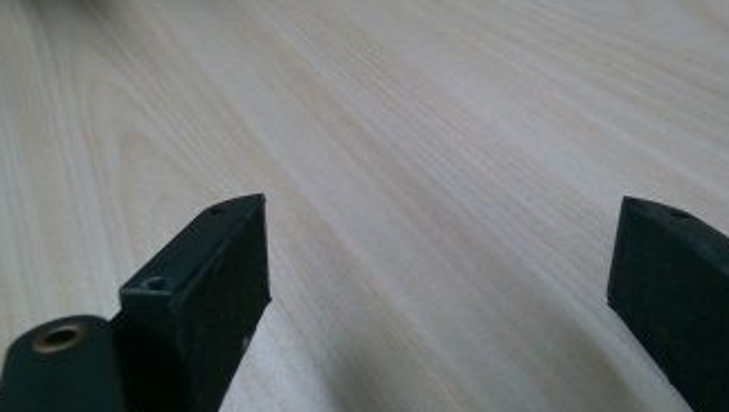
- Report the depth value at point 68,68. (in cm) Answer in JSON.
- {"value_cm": 21.2}
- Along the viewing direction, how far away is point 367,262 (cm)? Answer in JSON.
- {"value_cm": 13.2}
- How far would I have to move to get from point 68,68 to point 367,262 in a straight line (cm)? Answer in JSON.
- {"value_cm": 16.7}
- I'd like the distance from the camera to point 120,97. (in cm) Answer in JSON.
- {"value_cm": 19.4}
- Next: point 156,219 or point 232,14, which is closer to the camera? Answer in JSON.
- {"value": "point 156,219"}
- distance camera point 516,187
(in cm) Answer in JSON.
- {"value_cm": 13.4}
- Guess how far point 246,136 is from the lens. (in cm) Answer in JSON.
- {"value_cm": 16.8}
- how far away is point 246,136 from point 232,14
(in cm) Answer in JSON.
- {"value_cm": 7.4}
